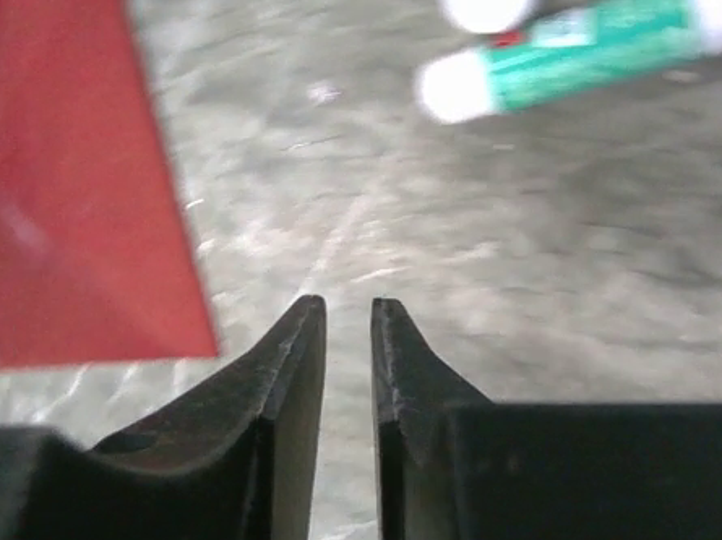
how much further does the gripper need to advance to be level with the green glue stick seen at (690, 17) 5.1 cm.
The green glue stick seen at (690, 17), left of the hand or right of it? Right.
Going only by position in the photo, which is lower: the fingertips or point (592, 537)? Point (592, 537).
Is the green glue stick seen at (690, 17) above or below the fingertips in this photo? Above.
